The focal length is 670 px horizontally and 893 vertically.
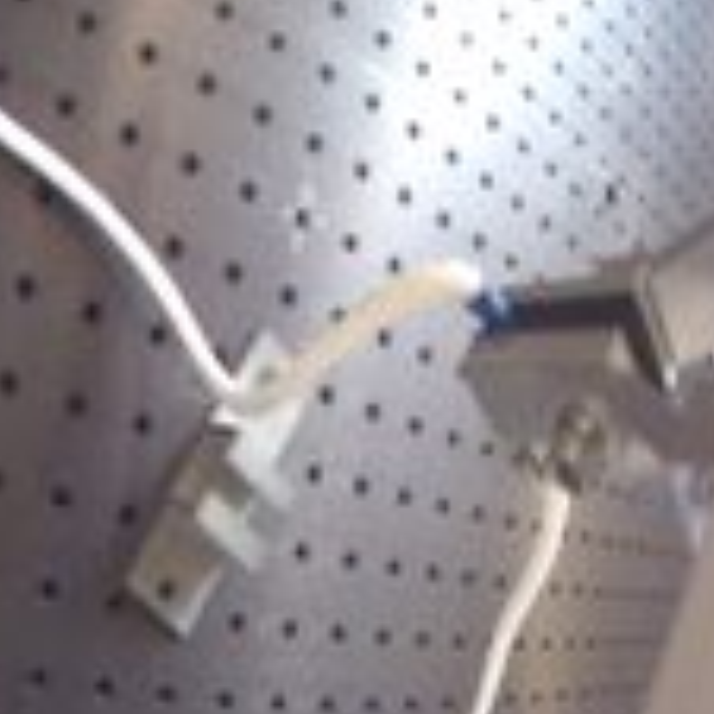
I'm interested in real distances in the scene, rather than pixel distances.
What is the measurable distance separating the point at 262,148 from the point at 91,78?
7.0 centimetres

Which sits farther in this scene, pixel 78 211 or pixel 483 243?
pixel 483 243

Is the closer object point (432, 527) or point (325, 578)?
point (325, 578)

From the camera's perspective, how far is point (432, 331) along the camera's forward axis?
30.6cm

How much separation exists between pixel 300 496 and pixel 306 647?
0.049 m

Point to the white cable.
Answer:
(344, 331)

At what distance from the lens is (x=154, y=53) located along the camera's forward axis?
8.97 inches

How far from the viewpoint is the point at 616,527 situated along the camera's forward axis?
1.325 ft

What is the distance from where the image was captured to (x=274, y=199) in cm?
25.8

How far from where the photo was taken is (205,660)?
24.1 cm

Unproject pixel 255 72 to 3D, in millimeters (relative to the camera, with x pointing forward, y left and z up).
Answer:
(252, 40, 84)

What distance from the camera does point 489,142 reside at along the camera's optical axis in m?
0.329

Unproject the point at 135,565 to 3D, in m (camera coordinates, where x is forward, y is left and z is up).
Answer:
(0.222, 0.078, -0.055)

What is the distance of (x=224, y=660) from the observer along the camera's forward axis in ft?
0.807

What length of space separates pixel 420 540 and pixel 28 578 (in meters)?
0.173

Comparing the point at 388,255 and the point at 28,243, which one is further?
the point at 388,255

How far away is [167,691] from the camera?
0.237m

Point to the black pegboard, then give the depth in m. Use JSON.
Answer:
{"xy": [420, 110], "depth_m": 0.302}

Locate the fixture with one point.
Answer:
[230, 489]

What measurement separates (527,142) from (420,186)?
0.084m
